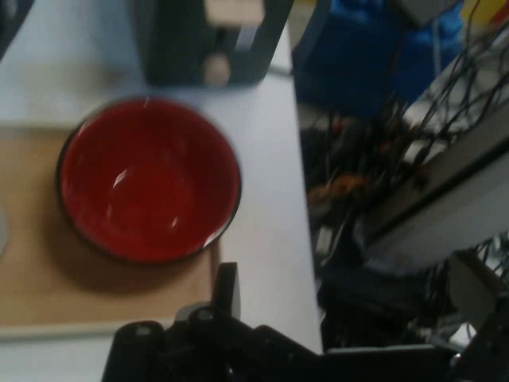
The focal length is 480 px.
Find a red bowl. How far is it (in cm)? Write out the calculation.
Position in the image: (149, 174)
Opposite edges: (77, 229), (219, 132)
Span in the image = √((219 − 77)² + (229 − 132)²) = 172 px
Actual span ≈ 15.4 cm
Distance = focal length × actual span / span in the image = 480 × 15.4 / 172 = 43.0 cm
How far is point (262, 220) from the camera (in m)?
0.50
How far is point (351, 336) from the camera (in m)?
0.81
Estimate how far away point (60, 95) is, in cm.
49.8
